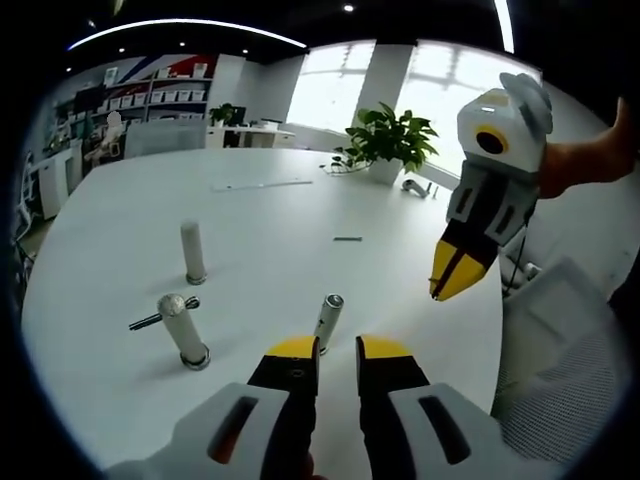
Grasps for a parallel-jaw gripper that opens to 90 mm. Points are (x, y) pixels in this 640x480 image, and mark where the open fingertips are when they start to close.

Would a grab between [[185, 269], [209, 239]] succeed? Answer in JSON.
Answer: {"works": true}

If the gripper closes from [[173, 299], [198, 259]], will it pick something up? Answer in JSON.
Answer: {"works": false, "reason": "finger_hits_object"}

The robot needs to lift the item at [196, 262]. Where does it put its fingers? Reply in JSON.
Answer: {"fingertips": [[174, 255], [211, 249]]}

